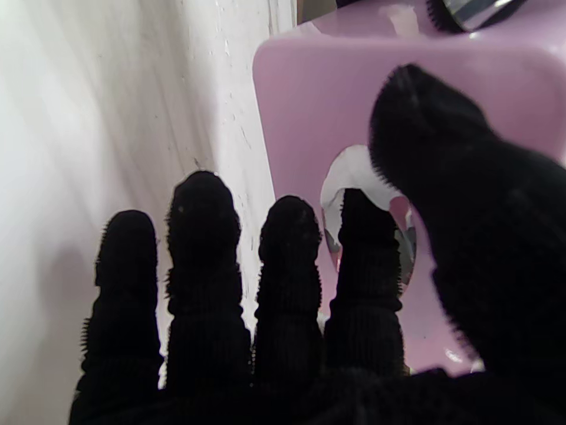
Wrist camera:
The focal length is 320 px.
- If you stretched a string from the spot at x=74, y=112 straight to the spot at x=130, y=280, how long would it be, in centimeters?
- 8.6 cm
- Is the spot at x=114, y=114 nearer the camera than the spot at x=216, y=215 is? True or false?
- false
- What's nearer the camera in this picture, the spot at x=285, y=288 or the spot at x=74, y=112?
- the spot at x=285, y=288
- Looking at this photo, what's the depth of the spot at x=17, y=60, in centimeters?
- 11.1 cm
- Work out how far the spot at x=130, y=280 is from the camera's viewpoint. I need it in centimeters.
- 9.5 cm
